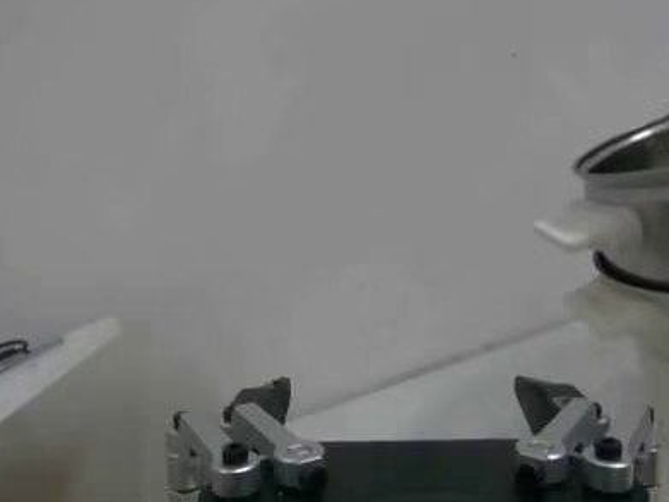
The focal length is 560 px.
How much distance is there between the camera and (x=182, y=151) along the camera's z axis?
2.179 feet

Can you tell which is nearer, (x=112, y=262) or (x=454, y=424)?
(x=454, y=424)

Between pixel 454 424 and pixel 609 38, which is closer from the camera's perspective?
pixel 454 424

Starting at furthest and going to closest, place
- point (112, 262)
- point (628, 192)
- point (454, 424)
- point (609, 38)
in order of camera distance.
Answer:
point (112, 262) > point (609, 38) > point (454, 424) > point (628, 192)

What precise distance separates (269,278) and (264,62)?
25.0cm

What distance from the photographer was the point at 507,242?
670mm

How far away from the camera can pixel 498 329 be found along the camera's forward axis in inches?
27.25

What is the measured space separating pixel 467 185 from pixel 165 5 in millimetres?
396

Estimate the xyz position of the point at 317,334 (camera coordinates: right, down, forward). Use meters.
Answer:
(-0.020, 0.104, 0.703)

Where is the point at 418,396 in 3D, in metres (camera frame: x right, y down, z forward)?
(0.097, 0.167, 0.638)

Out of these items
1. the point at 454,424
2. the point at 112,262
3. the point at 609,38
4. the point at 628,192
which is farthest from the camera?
the point at 112,262

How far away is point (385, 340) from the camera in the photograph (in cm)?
70.1

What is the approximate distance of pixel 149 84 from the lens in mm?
652

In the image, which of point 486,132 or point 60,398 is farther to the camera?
point 60,398

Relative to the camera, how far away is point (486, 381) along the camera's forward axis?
2.000 ft

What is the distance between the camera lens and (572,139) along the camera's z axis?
0.64 metres

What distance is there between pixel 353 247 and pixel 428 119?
174 millimetres

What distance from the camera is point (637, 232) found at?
1.027ft

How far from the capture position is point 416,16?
625mm

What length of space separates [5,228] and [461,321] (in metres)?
0.56

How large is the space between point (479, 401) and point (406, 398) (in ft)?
0.32

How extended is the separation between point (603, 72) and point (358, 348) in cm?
43.7

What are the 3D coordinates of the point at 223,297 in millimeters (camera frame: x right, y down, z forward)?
(-134, 56, 697)
